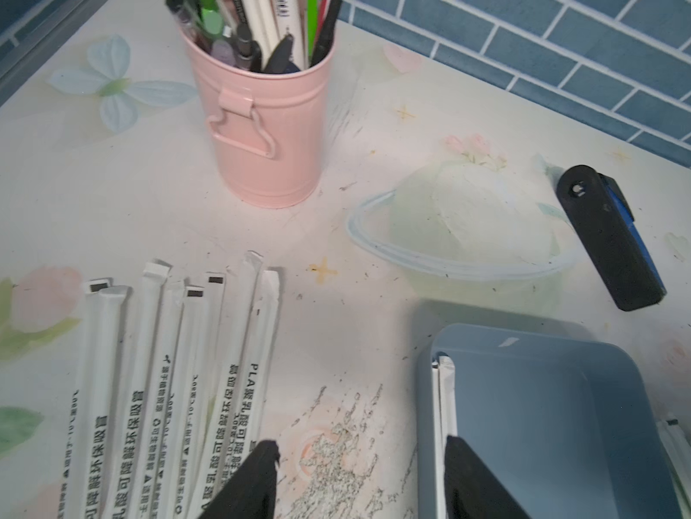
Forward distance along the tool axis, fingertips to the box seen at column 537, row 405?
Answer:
11 centimeters.
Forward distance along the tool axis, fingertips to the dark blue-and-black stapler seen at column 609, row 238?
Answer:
24 centimeters.
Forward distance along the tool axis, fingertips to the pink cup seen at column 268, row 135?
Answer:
14 centimeters.
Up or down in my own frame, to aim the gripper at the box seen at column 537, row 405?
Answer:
Down.
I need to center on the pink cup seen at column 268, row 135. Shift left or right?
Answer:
Left.
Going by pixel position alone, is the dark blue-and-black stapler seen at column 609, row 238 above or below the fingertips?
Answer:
Above.
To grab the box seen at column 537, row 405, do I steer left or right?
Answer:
Right.
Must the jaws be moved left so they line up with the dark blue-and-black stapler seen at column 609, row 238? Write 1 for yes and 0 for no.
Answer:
0
